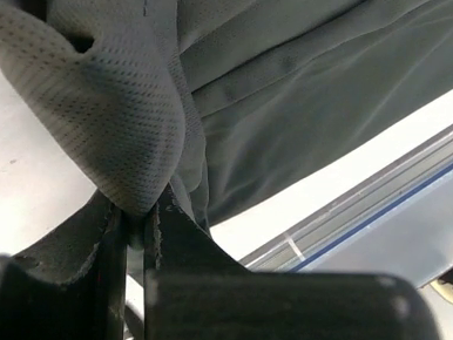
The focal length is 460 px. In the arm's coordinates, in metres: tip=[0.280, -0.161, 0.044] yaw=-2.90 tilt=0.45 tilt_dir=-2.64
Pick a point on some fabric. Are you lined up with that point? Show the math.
Fabric: at (215, 15)
Going straight down, the gripper lands at: (106, 113)
Offset right in the picture ~ 0.037 m
Offset up in the picture ~ 0.038 m
Picture right, in the arm's axes = (cos(yaw), sin(yaw)) = (cos(-2.90), sin(-2.90)) = (-0.971, -0.239)
Picture up, in the arm's axes = (-sin(yaw), cos(yaw)) = (0.239, -0.971)
Move = offset right * picture right + offset up * picture up = 0.037 * (-0.971, -0.239) + 0.038 * (0.239, -0.971) = (-0.027, -0.046) m
Target = tip + move = (0.280, -0.161) + (-0.027, -0.046) = (0.253, -0.207) m
Length of the move = sqrt((-0.027)**2 + (-0.046)**2) = 0.053 m
Lined up (within 0.02 m)? 0.053 >= 0.02, so no
